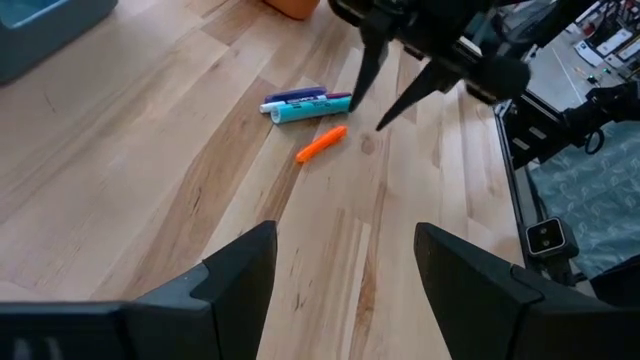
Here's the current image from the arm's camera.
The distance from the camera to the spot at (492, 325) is 0.068 meters.
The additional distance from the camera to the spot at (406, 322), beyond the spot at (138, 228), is 0.061 meters.
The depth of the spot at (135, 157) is 0.253 meters.
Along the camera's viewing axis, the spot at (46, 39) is 0.245 meters out.
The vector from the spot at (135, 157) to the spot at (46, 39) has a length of 0.110 meters.
